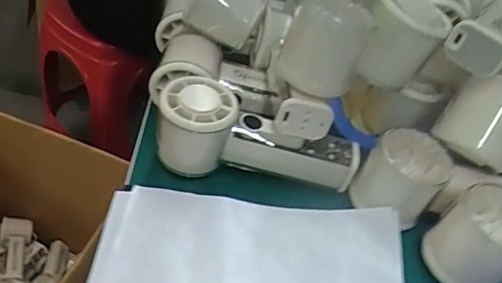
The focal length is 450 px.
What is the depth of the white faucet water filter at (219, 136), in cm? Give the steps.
Edge pixels: (157, 125), (358, 146)
Actual size ≈ 15.6 cm
Size in pixels = √((358 - 157)² + (146 - 125)²) = 202 px
Distance from the camera = focal length × actual size / size in pixels = 450 × 15.6 / 202 = 34.8 cm
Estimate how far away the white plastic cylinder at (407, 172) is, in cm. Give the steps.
Edge pixels: (412, 128), (358, 208)
Actual size ≈ 7.0 cm
Size in pixels = √((412 - 358)² + (208 - 128)²) = 97 px
Distance from the camera = focal length × actual size / size in pixels = 450 × 7.0 / 97 = 32.5 cm
